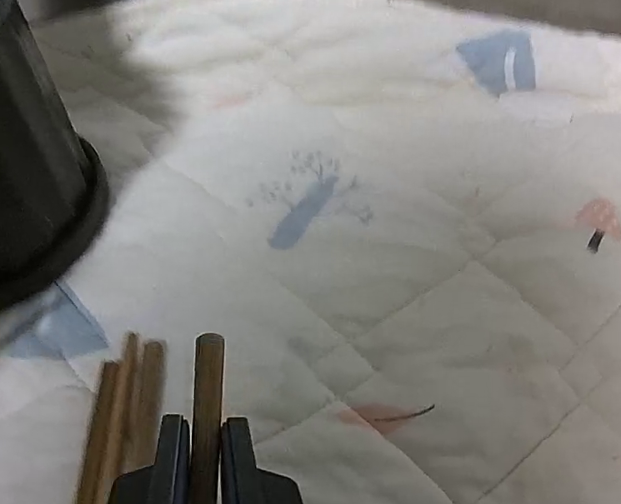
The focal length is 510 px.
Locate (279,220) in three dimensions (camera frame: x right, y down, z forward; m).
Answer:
(-0.013, -0.013, 0.218)

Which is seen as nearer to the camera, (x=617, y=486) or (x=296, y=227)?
(x=617, y=486)

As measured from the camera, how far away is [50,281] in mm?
198

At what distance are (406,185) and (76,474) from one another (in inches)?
7.10

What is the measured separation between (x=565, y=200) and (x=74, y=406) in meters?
0.231

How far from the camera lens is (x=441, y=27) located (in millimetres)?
255

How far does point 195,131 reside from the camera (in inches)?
10.07

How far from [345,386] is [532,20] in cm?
24.8

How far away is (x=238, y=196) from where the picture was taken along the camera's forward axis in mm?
227

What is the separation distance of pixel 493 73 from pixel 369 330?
0.537 feet

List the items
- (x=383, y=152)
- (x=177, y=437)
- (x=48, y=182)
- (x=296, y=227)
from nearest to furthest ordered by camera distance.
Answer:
(x=177, y=437) → (x=48, y=182) → (x=296, y=227) → (x=383, y=152)

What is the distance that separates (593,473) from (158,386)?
0.163 meters

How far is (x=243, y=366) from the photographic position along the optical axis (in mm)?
178

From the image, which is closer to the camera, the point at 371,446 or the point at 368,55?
the point at 371,446

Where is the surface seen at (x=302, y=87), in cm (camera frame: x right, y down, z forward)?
(-0.1, -8.9, 26.6)

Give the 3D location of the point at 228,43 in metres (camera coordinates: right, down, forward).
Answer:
(-0.041, -0.116, 0.264)

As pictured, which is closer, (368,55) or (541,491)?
(541,491)

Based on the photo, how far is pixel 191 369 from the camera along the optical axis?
17.8 cm

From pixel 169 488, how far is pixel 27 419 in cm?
11.3

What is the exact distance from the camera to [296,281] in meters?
0.200

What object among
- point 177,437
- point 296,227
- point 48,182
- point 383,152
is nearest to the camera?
point 177,437

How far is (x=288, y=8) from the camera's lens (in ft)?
0.841

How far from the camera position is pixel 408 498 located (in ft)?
0.491
